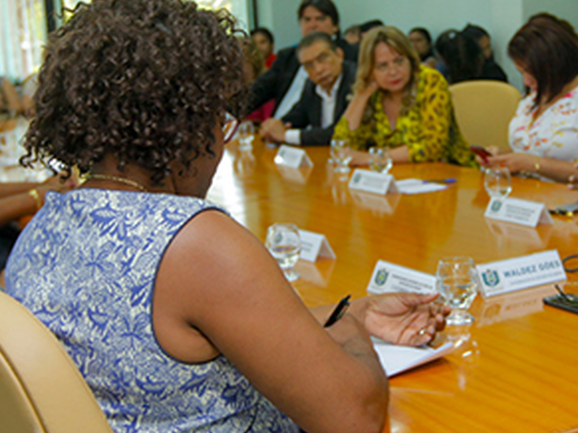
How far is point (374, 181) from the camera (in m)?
3.273
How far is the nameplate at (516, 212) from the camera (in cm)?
255.3
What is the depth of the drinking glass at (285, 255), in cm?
204.9
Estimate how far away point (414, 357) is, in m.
1.498
